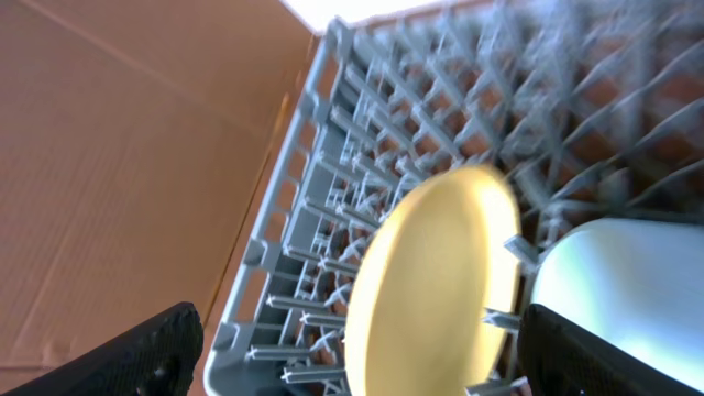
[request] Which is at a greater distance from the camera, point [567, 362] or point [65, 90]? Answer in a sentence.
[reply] For point [567, 362] versus point [65, 90], the deeper object is point [65, 90].
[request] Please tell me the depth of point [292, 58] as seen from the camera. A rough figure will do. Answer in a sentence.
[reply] Along the camera's viewing axis, point [292, 58] is 0.63 meters out.
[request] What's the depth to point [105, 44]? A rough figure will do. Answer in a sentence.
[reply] The z-distance from the camera to point [105, 44] is 0.42 meters.
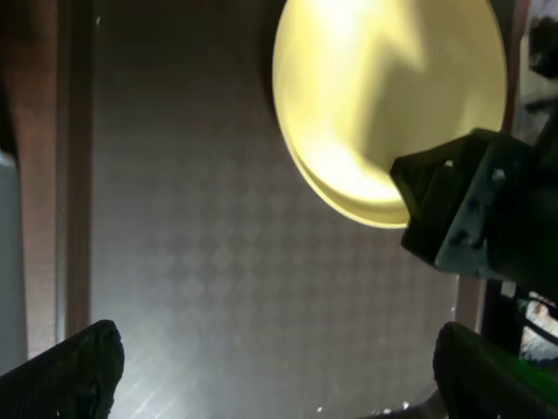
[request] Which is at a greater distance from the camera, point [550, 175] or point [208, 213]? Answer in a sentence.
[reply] For point [550, 175] versus point [208, 213], the deeper object is point [208, 213].
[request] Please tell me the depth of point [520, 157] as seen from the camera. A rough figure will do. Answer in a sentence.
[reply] Along the camera's viewing axis, point [520, 157] is 0.16 meters out.
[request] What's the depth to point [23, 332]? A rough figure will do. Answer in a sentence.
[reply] The z-distance from the camera to point [23, 332] is 0.19 meters.
